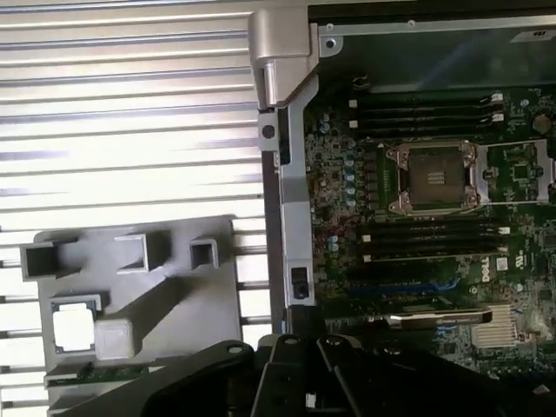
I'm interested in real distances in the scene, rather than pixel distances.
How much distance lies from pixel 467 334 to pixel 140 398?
1.241 feet

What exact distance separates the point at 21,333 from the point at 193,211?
24.1 cm

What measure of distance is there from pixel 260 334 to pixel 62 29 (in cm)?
40.5

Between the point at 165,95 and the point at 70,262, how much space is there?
212 mm

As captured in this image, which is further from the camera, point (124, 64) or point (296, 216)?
point (124, 64)

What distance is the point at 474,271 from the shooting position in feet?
1.188

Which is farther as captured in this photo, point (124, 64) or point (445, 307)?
point (124, 64)

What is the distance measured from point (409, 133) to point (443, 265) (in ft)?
0.472

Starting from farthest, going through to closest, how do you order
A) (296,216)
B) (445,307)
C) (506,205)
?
(506,205)
(445,307)
(296,216)

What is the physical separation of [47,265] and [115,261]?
7.0cm

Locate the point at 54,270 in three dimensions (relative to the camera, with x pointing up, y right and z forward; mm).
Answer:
(-63, -244, 370)

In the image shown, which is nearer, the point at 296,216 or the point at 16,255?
the point at 296,216

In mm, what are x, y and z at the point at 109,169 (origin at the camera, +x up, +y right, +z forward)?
(48, -189, 380)

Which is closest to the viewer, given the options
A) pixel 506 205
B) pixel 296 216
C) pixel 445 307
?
pixel 296 216

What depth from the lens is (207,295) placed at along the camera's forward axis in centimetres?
37.8

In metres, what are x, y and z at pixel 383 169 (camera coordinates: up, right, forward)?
(0.044, 0.109, 0.357)

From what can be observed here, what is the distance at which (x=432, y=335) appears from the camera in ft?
1.191

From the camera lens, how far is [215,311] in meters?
0.378

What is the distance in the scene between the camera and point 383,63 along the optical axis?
28.2 centimetres

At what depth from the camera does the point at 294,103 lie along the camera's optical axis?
0.732ft

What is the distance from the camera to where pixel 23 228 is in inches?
15.02

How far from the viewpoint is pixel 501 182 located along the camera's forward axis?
360mm

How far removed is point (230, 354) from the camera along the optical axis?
0.105 metres
